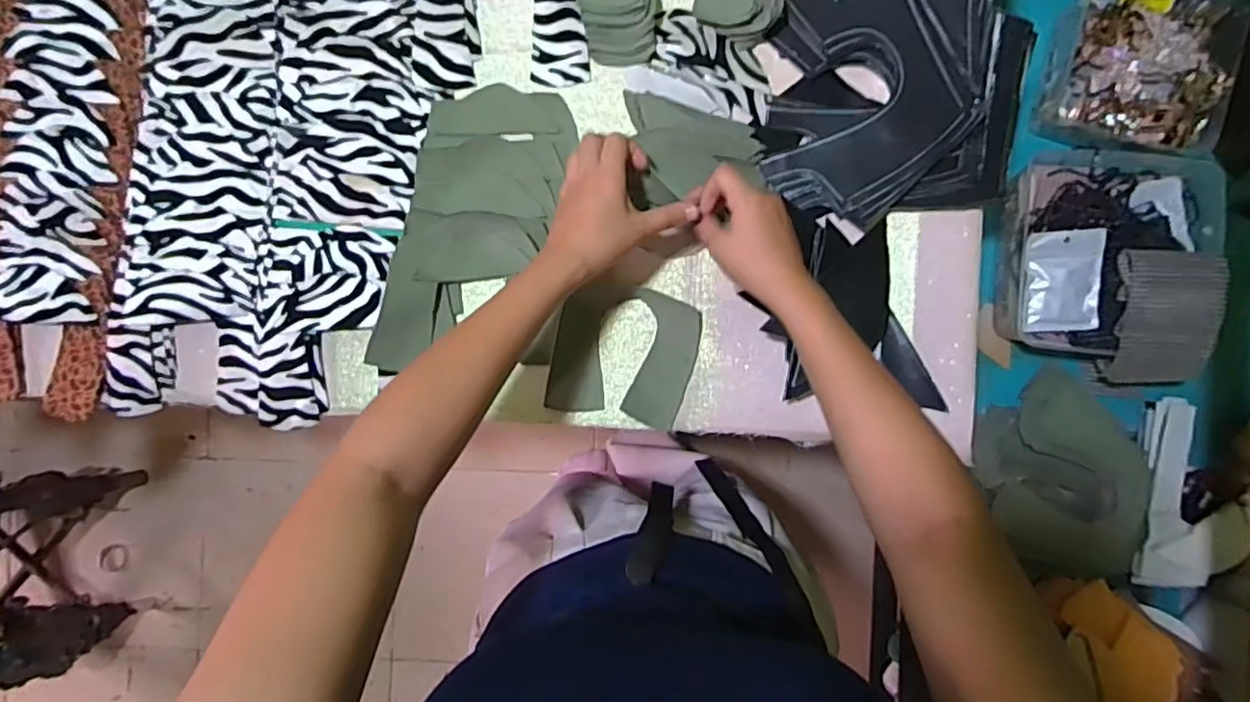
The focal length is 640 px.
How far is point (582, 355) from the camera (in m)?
0.573
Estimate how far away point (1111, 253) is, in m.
0.602
